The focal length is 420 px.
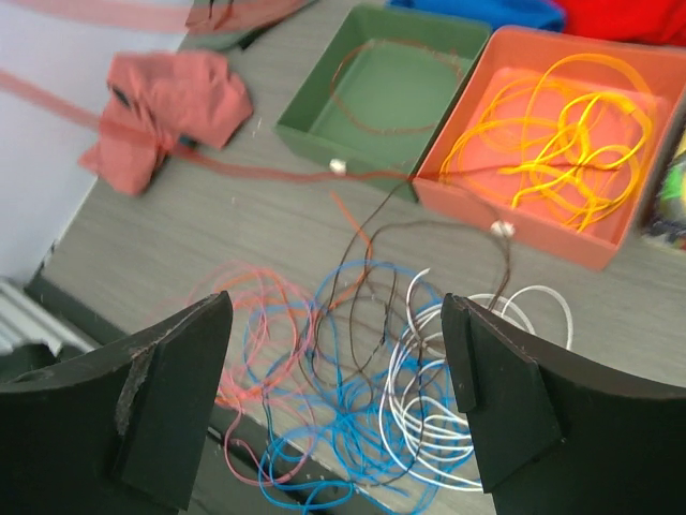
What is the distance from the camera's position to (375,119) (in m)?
0.521

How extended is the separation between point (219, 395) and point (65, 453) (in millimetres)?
436

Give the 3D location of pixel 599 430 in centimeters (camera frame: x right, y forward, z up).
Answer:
(3.8, 6.2, -2.6)

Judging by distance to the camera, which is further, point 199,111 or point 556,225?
point 199,111

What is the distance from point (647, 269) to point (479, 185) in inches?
6.78

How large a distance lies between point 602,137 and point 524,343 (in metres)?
0.413

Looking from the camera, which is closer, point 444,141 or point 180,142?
point 444,141

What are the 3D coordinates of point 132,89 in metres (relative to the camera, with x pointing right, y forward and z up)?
(-0.271, 0.530, 0.213)

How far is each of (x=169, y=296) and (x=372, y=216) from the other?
282 millimetres

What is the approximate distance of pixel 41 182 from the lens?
66.1cm

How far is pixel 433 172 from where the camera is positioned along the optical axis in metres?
0.440

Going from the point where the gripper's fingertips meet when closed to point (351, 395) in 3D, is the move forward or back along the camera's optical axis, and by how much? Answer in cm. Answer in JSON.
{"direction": "forward", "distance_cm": 27.1}

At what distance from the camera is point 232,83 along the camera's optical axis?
0.590 meters

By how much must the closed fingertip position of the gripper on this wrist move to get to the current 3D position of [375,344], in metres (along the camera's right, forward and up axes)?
(0.035, 0.280, -0.072)

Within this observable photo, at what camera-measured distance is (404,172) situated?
0.482 metres

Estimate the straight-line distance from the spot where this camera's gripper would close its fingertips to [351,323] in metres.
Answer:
0.301

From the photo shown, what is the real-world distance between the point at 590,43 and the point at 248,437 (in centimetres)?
52.4

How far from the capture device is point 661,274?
36.7cm

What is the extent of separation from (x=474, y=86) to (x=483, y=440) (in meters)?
0.411

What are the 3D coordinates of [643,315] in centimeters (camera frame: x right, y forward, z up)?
(26.0, 36.2, -5.1)

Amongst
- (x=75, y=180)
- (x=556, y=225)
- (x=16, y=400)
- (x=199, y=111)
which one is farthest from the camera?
(x=75, y=180)

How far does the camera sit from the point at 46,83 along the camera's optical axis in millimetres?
620

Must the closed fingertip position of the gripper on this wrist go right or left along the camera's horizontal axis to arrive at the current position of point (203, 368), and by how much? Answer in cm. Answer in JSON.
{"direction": "left", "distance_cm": 3.8}

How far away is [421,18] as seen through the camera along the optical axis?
0.480 m

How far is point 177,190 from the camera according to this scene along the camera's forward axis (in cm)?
59.5

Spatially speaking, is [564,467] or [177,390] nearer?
[564,467]

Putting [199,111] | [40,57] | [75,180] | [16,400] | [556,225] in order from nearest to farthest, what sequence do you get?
[16,400]
[556,225]
[199,111]
[40,57]
[75,180]
